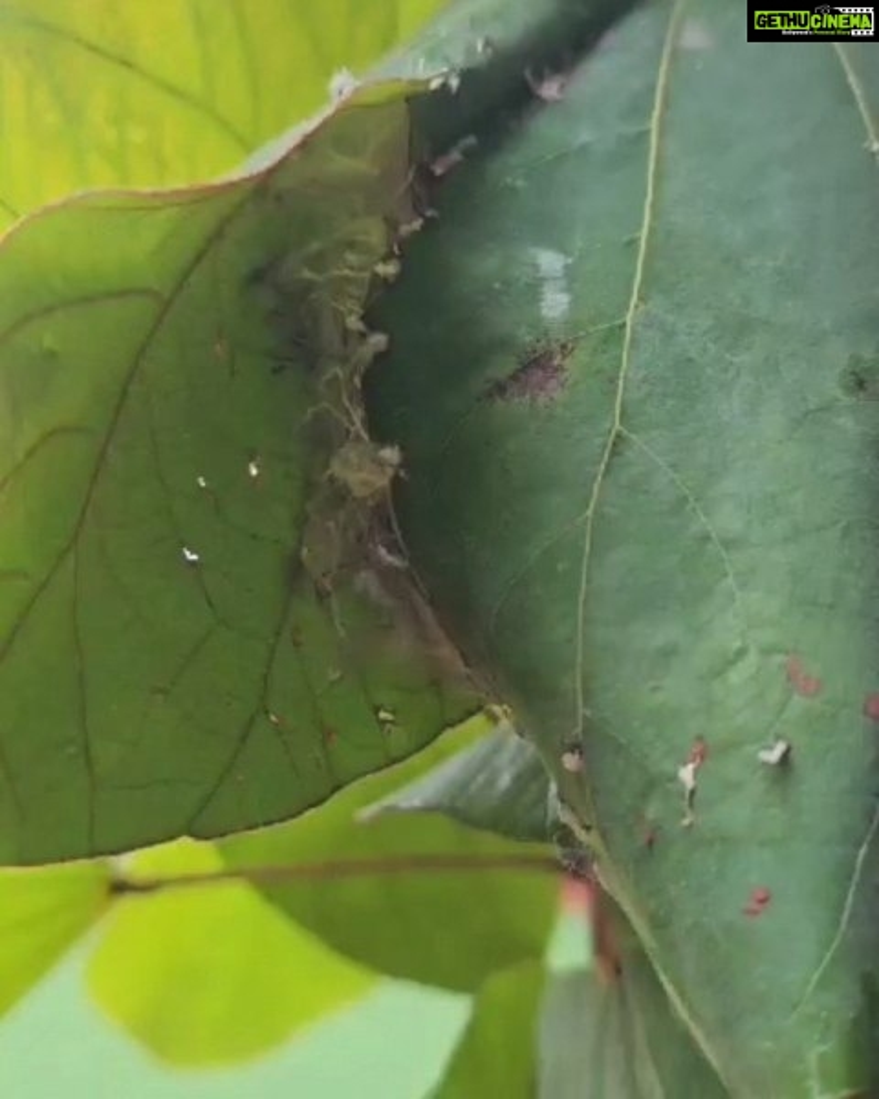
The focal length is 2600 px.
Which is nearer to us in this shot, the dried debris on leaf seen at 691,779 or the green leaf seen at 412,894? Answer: Between the green leaf seen at 412,894 and the dried debris on leaf seen at 691,779, the nearer to the camera turns out to be the dried debris on leaf.
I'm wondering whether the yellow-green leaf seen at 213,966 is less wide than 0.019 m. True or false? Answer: false
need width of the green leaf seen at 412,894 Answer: Edge to edge, the green leaf seen at 412,894 spans 0.043 m.
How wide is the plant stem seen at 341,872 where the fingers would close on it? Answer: Edge to edge, the plant stem seen at 341,872 spans 0.002 m.
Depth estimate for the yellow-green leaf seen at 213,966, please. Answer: The camera is separated from the yellow-green leaf seen at 213,966 by 0.364 m.
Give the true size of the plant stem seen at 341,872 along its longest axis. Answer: Based on the photo, the length of the plant stem seen at 341,872 is estimated at 0.057 m.
